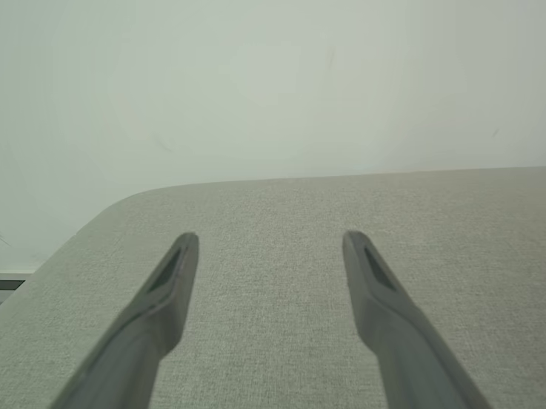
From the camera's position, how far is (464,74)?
57.2 cm

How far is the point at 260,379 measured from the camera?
0.712ft

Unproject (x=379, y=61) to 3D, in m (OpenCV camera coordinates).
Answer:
(0.166, -0.223, 0.579)

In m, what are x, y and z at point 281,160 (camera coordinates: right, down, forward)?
(0.014, -0.081, 0.667)

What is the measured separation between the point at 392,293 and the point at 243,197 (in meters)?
0.366

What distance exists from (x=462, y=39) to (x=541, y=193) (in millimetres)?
294

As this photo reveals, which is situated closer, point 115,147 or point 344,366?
point 344,366

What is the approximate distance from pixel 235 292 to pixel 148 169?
0.492m

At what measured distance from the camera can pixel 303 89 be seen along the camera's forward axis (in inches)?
24.06

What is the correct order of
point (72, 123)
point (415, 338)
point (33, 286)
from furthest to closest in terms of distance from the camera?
point (72, 123) > point (33, 286) > point (415, 338)

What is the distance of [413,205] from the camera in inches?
14.68

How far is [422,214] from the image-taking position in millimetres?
354

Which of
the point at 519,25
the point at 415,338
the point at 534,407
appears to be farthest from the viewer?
the point at 519,25

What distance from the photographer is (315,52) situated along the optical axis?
1.920 feet

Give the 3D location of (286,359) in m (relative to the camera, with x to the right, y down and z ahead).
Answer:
(0.009, 0.101, 0.227)

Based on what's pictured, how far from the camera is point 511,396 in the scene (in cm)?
19.0

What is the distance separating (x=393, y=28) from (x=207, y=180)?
1.318 feet

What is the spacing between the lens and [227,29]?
1.921 feet

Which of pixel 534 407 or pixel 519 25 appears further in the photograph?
pixel 519 25

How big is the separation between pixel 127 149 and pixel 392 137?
48.8 cm

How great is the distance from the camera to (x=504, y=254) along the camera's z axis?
28.7 centimetres

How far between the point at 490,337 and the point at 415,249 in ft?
0.315
